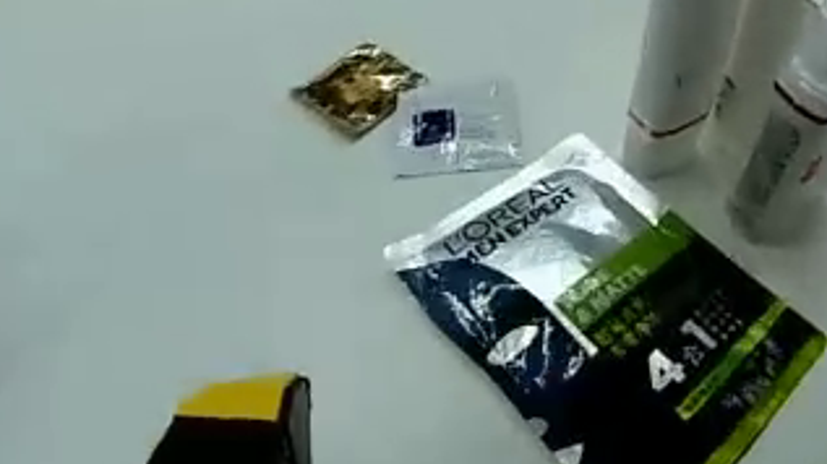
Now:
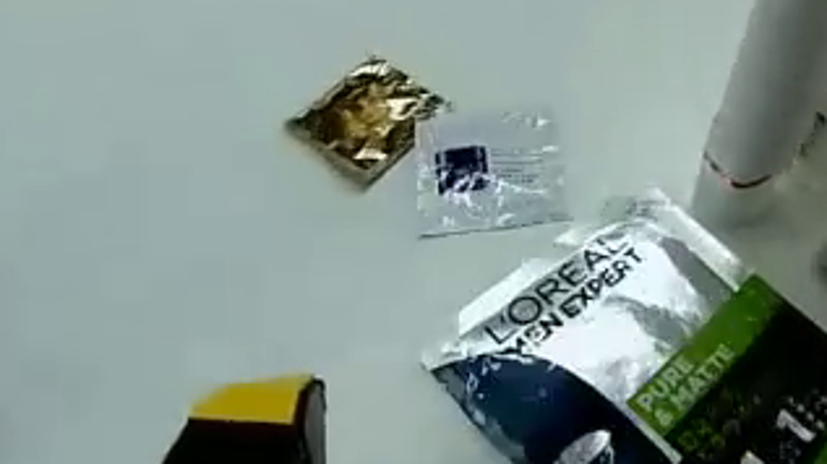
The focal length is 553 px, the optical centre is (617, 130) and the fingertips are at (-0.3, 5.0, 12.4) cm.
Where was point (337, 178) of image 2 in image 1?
[332, 133]
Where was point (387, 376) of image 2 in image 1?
[360, 285]
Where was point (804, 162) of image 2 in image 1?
[720, 125]
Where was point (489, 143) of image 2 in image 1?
[458, 108]
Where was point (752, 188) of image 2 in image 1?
[668, 139]
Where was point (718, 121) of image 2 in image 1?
[637, 83]
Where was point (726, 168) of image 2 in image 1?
[646, 121]
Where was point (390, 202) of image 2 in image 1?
[373, 151]
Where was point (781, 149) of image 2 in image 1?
[689, 104]
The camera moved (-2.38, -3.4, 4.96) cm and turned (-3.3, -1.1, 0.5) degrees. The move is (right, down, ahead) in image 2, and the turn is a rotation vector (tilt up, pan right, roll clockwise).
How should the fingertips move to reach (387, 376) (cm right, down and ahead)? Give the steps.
In image 1: (360, 285)
Lens distortion: too large to triangulate
Estimated depth ≈ 17.0 cm
Right of the camera ≈ -8.2 cm
Down from the camera ≈ 8.8 cm
Offset = (right, down, depth) − fingertips = (-8.2, 8.8, 17.0) − (-0.3, 5.0, 12.4) = (-7.9, 3.8, 4.6) cm
If I closed now, would that point be between the fingertips? no
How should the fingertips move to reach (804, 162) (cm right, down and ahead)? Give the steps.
In image 1: (720, 125)
Lens distortion: too large to triangulate
Estimated depth ≈ 24.3 cm
Right of the camera ≈ 8.6 cm
Down from the camera ≈ 1.5 cm
Offset = (right, down, depth) − fingertips = (8.6, 1.5, 24.3) − (-0.3, 5.0, 12.4) = (8.9, -3.5, 11.9) cm
If I closed now, would that point be between the fingertips? no
